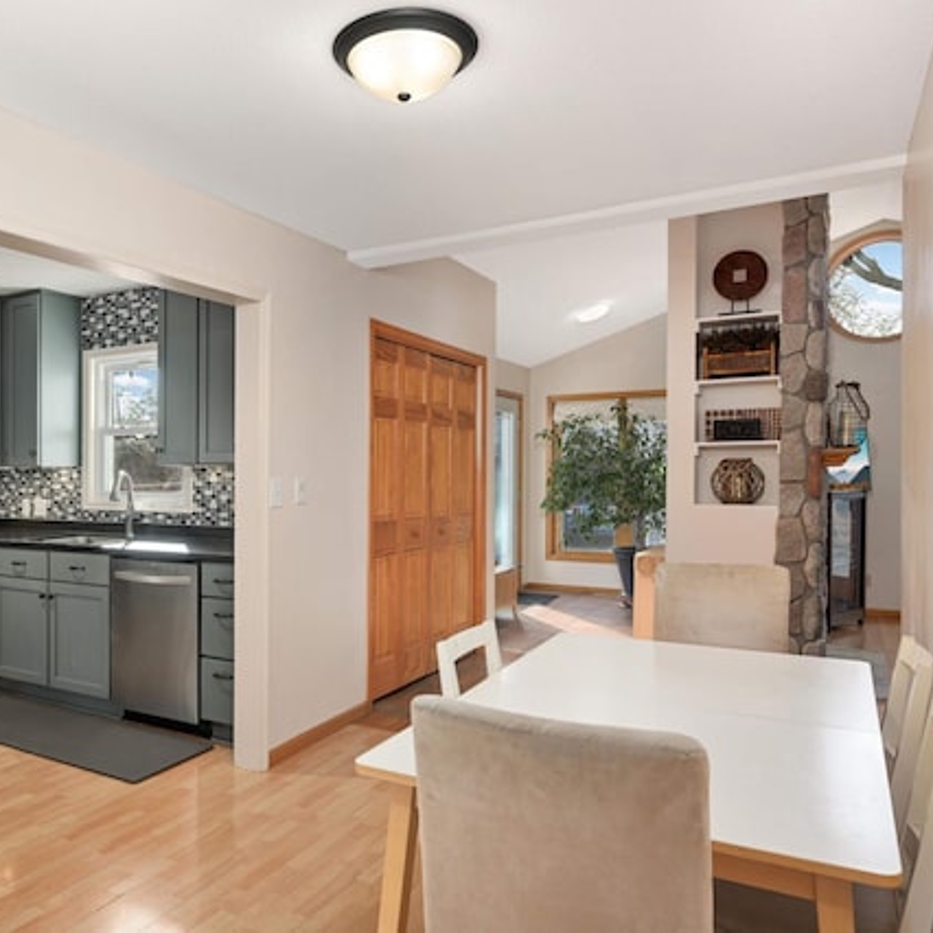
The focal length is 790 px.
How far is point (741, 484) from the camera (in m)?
4.730
